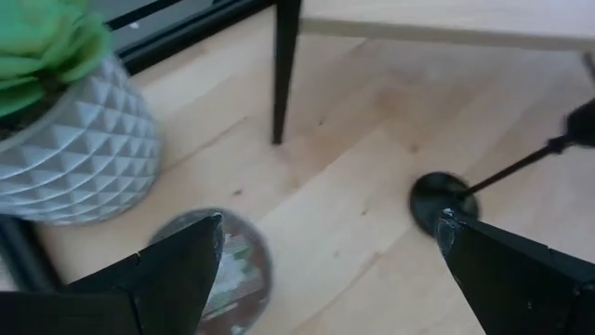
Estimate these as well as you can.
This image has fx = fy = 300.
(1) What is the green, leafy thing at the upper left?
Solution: It looks like a succulent plant, real or artificial.
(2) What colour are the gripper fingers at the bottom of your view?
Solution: The gripper fingers are black.
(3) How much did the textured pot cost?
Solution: I can't tell the pot's price from what I see.
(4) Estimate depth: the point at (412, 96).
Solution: 340 mm
